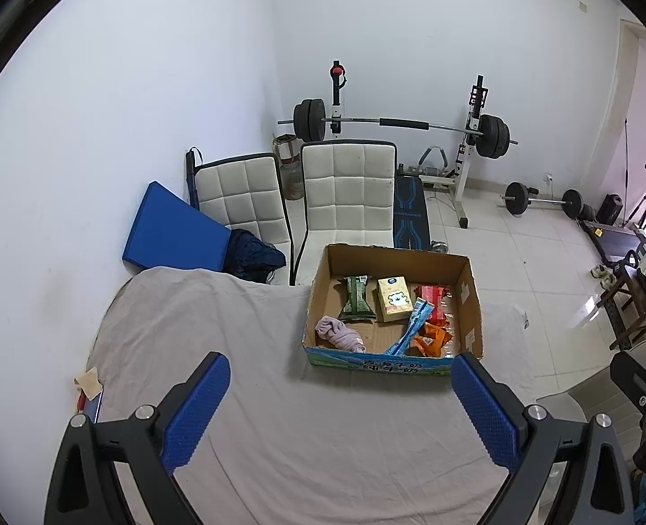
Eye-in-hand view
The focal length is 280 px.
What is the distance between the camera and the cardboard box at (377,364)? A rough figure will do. 0.47 m
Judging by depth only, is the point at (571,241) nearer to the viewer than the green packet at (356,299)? nope
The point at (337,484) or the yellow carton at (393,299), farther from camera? the yellow carton at (393,299)
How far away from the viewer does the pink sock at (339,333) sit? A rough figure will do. 0.53 m
